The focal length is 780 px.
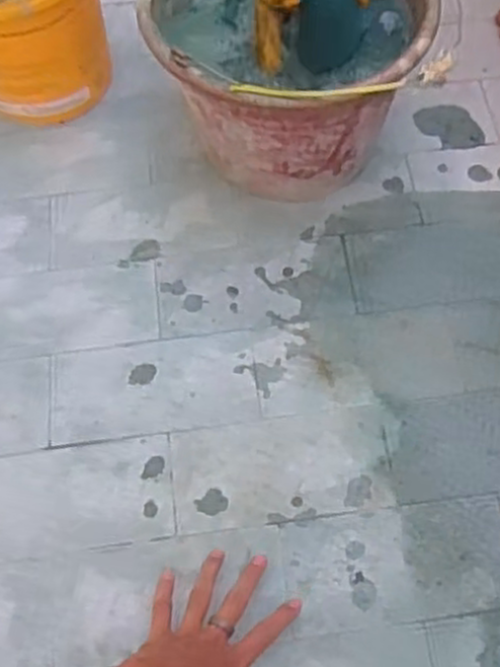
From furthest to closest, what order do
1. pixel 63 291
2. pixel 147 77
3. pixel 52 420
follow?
pixel 147 77 → pixel 63 291 → pixel 52 420

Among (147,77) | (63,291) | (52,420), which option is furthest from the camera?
(147,77)

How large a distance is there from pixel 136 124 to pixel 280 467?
46.8 centimetres

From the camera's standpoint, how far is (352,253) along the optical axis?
838 mm

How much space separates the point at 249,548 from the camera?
0.70 meters

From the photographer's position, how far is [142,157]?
930 millimetres

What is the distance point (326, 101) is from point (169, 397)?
31.4 cm

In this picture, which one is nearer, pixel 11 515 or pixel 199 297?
pixel 11 515

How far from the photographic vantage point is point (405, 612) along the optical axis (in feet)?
2.16

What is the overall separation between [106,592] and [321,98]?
474 mm

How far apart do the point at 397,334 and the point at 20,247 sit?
0.42m

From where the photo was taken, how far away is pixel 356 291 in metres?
0.81

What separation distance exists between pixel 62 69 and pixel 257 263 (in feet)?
1.01

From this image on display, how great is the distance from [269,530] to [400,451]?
0.472 feet

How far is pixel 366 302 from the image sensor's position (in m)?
0.81

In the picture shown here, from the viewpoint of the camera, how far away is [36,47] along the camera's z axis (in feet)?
2.79

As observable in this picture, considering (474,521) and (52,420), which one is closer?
(474,521)

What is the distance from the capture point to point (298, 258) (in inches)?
33.02

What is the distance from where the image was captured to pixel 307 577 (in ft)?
2.23

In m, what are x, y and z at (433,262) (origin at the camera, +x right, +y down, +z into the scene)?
(0.197, -0.075, 0.828)

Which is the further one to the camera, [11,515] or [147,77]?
[147,77]

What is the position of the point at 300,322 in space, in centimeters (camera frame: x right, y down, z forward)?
(5.3, -1.0, 80.4)

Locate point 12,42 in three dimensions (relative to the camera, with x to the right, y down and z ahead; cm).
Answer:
(-24.6, -30.2, 83.9)
